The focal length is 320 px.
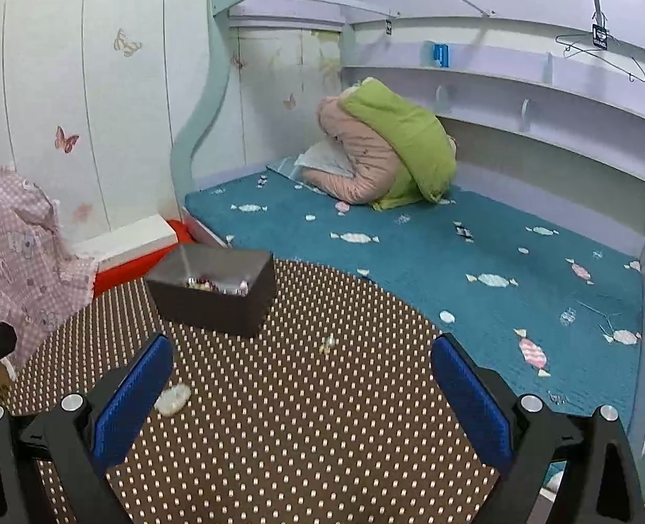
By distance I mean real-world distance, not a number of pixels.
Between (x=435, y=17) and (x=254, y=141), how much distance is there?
1.233 m

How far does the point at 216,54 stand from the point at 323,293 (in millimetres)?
1442

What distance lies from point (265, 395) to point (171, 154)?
1435 mm

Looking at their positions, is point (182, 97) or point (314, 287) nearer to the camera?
point (314, 287)

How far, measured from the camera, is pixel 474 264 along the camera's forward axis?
98.5 centimetres

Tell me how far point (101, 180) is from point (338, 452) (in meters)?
1.507

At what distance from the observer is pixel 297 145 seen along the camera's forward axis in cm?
185.1

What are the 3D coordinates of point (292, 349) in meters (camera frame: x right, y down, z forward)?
(-0.033, 0.100, 0.354)

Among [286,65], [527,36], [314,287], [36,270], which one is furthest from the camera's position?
[286,65]

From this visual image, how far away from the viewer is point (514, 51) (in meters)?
1.043

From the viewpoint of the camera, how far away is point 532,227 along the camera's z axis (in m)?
1.200

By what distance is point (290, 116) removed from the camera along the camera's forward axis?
1.730m

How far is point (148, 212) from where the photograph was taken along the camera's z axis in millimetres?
1426

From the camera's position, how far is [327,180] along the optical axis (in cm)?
144.5

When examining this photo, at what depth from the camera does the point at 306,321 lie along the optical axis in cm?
39.3

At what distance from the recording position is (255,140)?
5.424 ft

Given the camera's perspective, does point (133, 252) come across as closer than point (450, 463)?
No

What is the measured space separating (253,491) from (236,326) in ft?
0.634

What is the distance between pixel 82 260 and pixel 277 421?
1.237m

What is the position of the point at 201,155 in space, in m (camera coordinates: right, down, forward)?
(-0.611, -0.541, 1.492)

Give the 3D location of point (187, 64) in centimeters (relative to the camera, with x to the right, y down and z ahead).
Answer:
(-63.4, -94.1, 122.2)

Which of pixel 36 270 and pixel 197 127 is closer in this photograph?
pixel 36 270

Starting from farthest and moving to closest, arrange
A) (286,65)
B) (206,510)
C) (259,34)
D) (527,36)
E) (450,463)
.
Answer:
1. (286,65)
2. (259,34)
3. (527,36)
4. (450,463)
5. (206,510)
